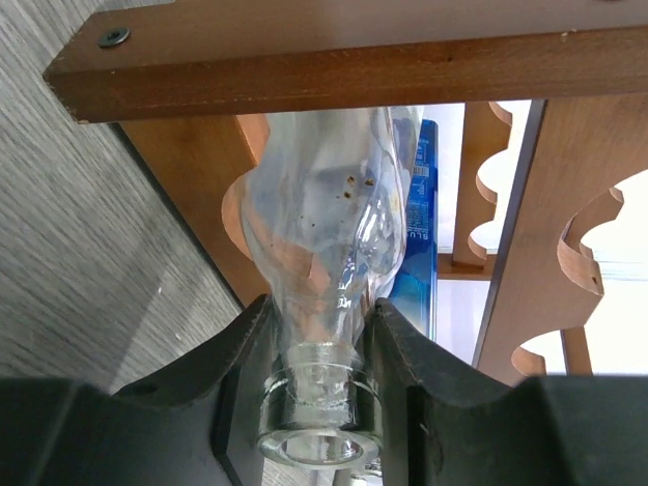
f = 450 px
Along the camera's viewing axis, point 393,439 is 88 mm out.
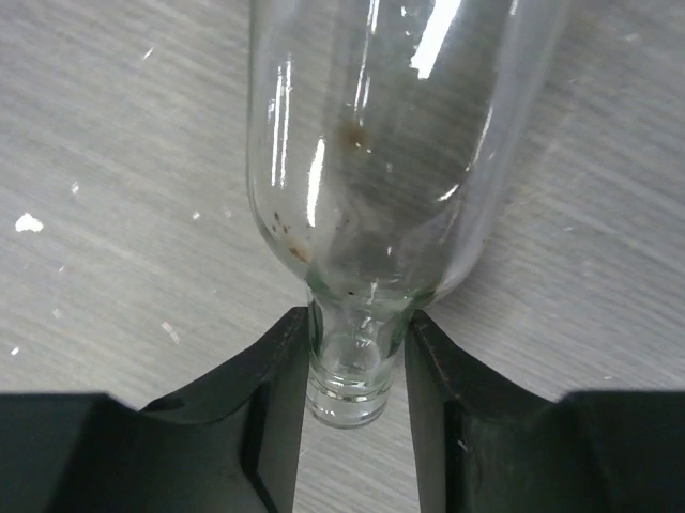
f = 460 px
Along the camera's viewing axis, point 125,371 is 193 mm out.
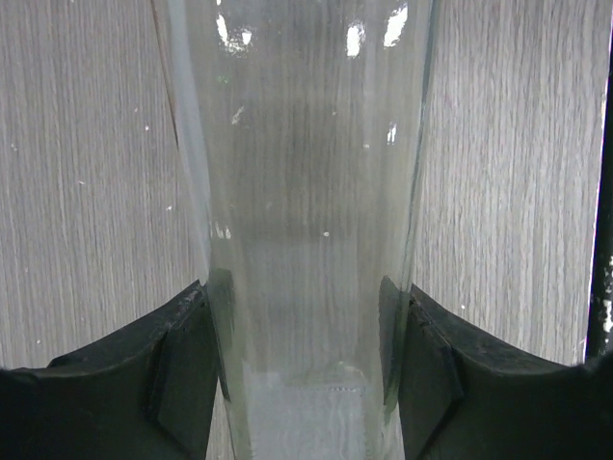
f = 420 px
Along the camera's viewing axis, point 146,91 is 226 mm out.
